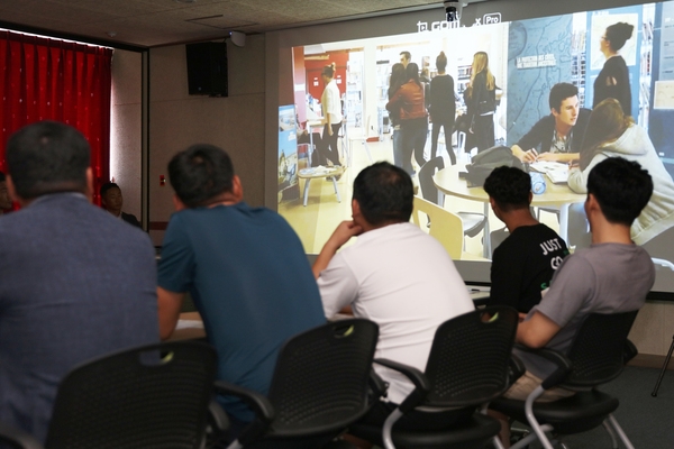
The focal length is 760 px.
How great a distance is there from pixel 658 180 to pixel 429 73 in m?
2.10

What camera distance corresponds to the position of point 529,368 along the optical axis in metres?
2.71

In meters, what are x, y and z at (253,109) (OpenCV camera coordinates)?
(-0.83, -1.15, 7.52)

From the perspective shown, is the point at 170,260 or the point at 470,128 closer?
the point at 170,260

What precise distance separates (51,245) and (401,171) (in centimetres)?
129

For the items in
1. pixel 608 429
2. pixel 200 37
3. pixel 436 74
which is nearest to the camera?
pixel 608 429

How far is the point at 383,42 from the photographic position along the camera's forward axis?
671 centimetres

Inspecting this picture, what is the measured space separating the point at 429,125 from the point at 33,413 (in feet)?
17.5

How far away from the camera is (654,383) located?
17.0 ft

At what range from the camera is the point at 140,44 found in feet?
26.4

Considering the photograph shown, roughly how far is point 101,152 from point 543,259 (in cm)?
630

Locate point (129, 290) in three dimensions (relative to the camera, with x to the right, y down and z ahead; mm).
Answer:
(-456, 145, 1665)

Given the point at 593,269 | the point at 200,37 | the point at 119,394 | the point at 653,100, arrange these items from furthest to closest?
the point at 200,37 > the point at 653,100 > the point at 593,269 > the point at 119,394

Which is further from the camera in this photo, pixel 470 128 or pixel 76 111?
pixel 76 111

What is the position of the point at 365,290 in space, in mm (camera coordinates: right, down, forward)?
(88, 203, 2334)

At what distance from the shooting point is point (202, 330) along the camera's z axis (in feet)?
8.38

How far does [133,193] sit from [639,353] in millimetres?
5435

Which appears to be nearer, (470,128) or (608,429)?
(608,429)

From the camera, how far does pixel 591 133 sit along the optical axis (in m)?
5.75

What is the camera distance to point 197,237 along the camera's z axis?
2018 millimetres

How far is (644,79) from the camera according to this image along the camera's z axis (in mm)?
5516

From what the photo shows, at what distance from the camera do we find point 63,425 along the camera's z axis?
1.44 meters

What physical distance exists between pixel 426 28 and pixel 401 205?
4.35 metres
